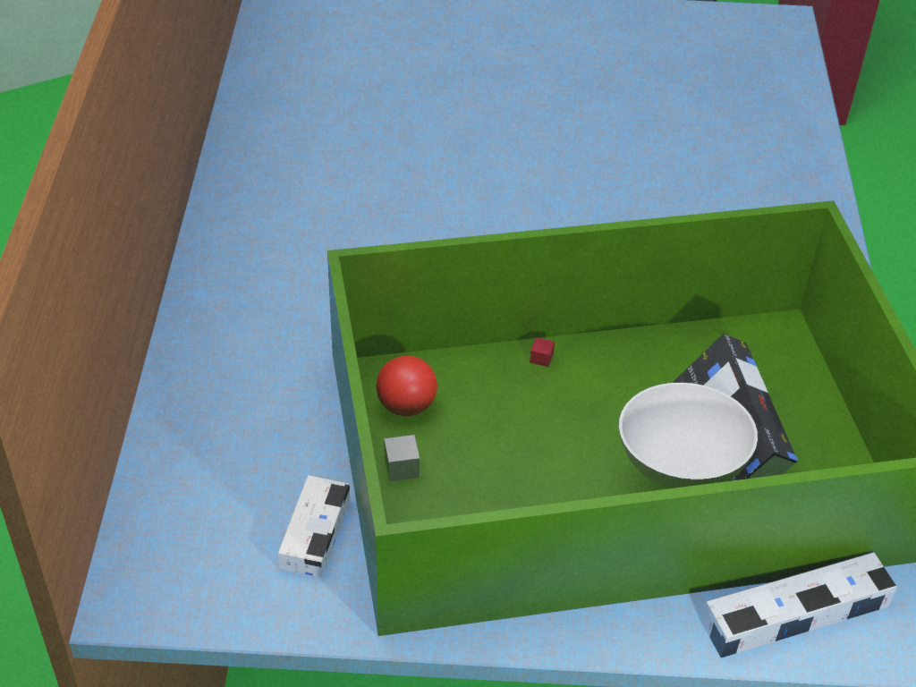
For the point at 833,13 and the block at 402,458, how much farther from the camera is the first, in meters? The point at 833,13 is farther by 1.76 m.
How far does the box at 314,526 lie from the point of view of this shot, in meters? The camera is 1.53 m from the box at 314,526.
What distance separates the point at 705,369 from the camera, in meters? Approximately 1.66 m.
